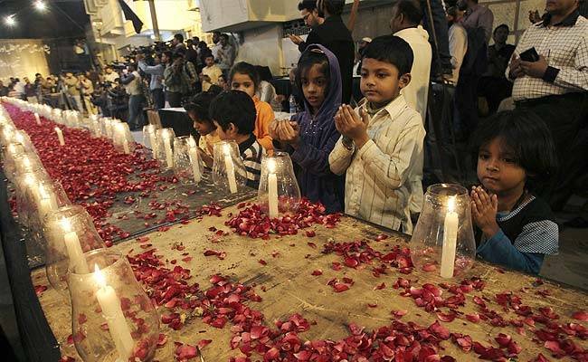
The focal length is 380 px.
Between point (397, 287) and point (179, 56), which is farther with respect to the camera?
point (179, 56)

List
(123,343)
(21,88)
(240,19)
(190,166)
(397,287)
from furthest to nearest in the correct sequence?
(21,88)
(240,19)
(190,166)
(397,287)
(123,343)

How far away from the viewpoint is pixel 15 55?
2109 cm

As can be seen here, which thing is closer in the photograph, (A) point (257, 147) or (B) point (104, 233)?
(B) point (104, 233)

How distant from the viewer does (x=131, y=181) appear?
2.23m

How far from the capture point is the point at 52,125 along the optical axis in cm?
505

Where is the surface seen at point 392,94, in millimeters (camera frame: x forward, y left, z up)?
(1846, -481, 423)

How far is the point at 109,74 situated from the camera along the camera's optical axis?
542 inches

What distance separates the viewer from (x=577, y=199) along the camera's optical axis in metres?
3.71

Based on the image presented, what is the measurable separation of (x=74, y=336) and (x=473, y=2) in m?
5.20

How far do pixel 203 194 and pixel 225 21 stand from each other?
304 inches

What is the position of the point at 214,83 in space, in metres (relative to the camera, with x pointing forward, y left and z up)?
(7.42, 1.56, 1.91)

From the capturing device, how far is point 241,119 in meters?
2.34

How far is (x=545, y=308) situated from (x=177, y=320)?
864 millimetres

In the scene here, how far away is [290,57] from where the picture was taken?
329 inches

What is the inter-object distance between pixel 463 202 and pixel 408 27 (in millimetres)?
2632

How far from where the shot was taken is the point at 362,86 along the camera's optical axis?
191 centimetres

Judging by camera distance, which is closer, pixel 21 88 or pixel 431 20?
pixel 431 20

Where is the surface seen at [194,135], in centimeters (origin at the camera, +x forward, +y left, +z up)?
(494, 130, 60)

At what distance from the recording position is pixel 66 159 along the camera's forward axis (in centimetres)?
286

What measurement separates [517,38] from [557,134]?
2.96 metres

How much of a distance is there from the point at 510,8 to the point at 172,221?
5.54 m

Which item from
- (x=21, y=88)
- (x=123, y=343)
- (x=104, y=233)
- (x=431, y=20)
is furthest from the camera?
(x=21, y=88)
